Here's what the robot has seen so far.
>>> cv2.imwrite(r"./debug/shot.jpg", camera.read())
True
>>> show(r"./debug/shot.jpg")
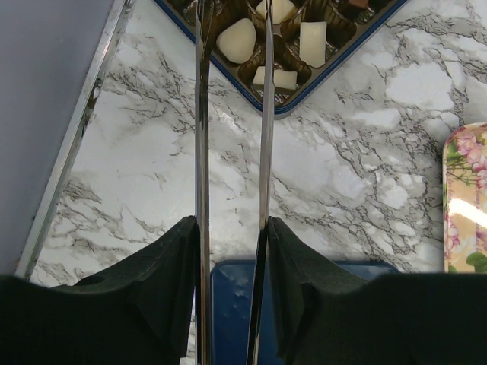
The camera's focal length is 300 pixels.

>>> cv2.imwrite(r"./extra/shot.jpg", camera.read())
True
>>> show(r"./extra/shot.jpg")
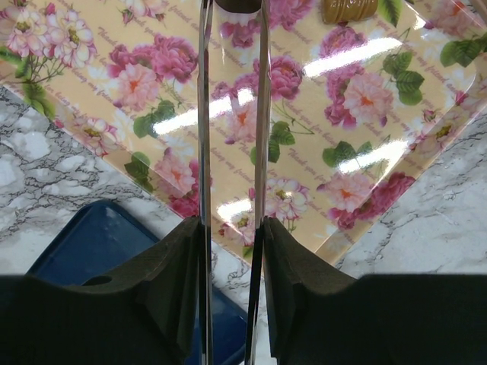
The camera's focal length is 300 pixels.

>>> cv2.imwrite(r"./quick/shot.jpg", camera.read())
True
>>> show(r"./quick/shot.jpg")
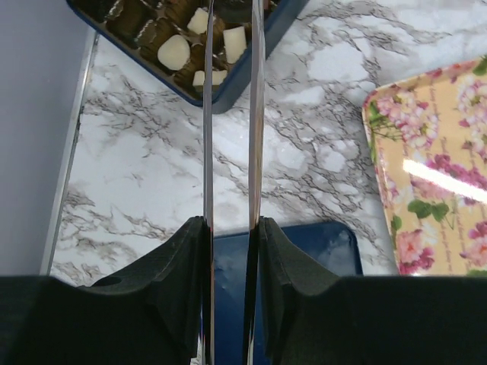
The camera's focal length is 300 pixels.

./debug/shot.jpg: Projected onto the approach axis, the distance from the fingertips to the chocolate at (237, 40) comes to 6.1 inches.
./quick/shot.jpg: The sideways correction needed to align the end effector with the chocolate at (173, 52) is 2.6 inches left.
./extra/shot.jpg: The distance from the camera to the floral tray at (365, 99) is 7.9 inches.
